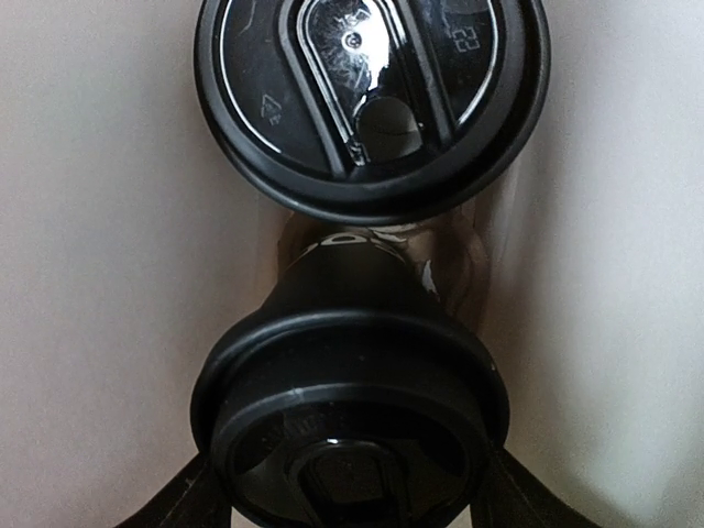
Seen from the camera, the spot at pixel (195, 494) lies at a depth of 6 cm.
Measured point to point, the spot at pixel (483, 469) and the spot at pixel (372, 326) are 4 cm apart.
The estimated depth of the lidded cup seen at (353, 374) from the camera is 6 cm.
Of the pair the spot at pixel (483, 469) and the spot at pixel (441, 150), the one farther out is the spot at pixel (441, 150).
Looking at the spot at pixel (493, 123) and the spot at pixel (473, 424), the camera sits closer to the spot at pixel (473, 424).
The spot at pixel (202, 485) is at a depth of 7 cm.
